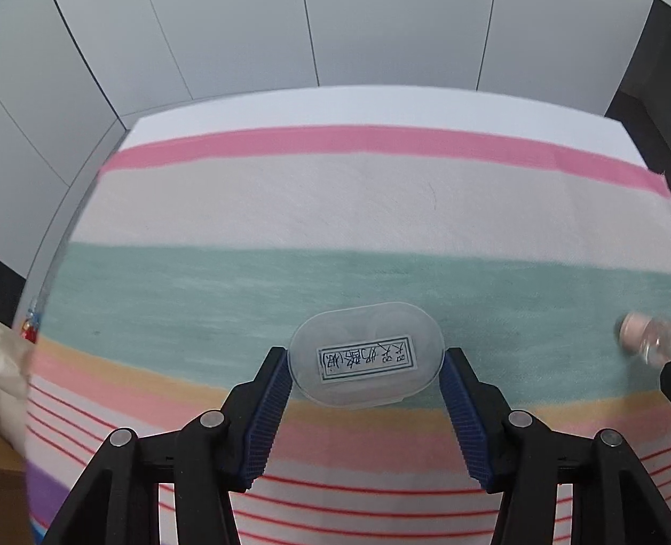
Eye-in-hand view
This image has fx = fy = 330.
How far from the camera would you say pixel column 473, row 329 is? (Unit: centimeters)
16.1 cm
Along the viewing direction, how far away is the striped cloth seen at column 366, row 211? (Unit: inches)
7.9 in
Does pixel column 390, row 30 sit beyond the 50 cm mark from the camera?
yes
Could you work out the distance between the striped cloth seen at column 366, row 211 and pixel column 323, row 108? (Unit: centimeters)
11.8 cm
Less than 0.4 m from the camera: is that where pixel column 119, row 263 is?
yes
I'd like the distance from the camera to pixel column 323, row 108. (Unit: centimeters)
25.5 cm
